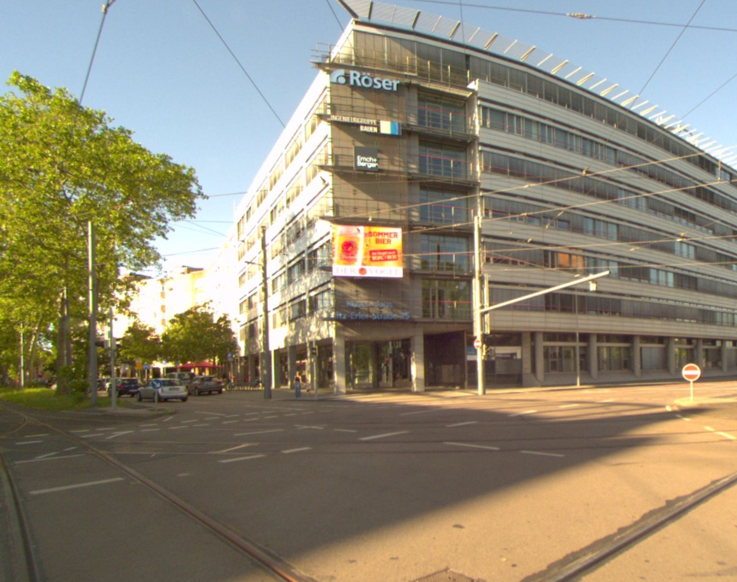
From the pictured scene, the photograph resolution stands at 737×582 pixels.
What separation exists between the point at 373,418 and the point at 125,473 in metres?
8.69

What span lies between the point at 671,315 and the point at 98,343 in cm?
4408

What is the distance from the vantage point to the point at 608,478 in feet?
22.4

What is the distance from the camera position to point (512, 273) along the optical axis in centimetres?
3636

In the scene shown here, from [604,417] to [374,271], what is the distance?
834 inches

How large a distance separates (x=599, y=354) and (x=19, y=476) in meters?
38.5

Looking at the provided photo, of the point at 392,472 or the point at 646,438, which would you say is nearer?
the point at 392,472

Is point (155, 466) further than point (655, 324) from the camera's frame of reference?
No

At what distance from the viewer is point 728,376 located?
49270mm

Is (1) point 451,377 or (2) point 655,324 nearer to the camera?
(1) point 451,377

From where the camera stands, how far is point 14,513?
24.1ft

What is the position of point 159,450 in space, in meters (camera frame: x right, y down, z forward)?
(-4.58, 3.67, 12.52)

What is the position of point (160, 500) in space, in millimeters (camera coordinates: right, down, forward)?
(-2733, 2864, 7359)

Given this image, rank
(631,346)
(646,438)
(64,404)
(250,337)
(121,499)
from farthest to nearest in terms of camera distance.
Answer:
(250,337)
(631,346)
(64,404)
(646,438)
(121,499)

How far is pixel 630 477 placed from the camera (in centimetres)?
675

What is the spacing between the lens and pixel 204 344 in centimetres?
5669

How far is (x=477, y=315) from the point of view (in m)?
34.2

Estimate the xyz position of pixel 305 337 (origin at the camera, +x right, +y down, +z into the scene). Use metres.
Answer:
(-4.46, 3.73, 41.86)

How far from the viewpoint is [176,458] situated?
11.2 meters

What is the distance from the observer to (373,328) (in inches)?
1382

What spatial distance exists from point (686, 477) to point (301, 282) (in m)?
38.0

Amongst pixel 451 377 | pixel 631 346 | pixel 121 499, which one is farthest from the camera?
pixel 631 346

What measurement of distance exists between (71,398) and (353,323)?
53.6ft
